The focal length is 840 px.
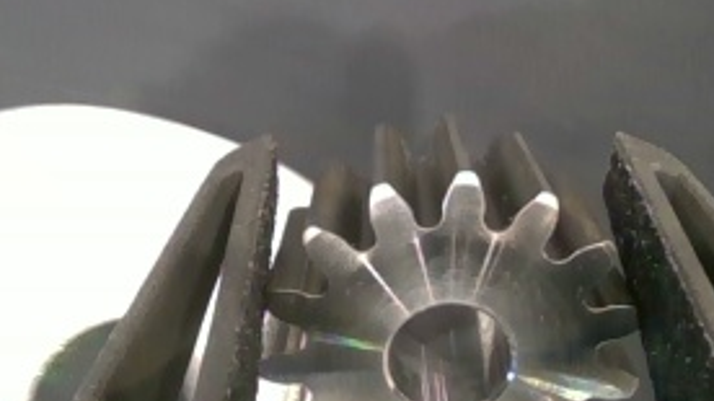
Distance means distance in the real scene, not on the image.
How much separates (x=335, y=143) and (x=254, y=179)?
0.090 m

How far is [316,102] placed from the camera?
19.6 cm

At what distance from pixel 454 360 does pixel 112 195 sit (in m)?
0.111

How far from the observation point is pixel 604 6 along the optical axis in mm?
197

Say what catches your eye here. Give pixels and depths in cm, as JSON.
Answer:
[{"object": "larger gear", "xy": [448, 353], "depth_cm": 10.9}]

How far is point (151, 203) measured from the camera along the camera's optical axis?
0.637 feet

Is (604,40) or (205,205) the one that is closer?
(205,205)

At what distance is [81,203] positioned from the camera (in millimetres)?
193

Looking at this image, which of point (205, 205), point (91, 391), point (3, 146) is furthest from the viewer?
point (3, 146)

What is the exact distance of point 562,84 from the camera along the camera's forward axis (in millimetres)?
199

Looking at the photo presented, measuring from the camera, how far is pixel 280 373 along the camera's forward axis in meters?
0.109

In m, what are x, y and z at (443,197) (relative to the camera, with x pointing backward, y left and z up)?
(-0.106, -0.011, 0.000)

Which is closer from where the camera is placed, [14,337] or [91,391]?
[91,391]

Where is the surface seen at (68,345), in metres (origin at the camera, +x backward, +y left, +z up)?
(-0.198, 0.068, -0.034)

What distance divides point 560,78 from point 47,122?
0.391 feet

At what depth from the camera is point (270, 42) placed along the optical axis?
0.639 ft

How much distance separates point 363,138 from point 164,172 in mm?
47

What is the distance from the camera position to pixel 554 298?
0.349ft
